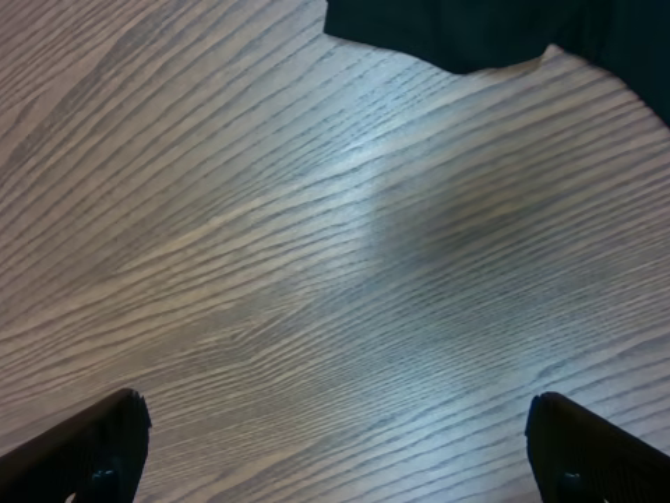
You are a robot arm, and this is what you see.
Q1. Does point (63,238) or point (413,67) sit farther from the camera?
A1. Point (63,238).

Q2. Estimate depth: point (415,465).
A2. 0.30 m.

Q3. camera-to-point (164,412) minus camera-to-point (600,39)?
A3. 0.12 m.

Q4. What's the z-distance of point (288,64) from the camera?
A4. 0.25 m.

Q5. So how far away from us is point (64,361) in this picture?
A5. 0.34 m.

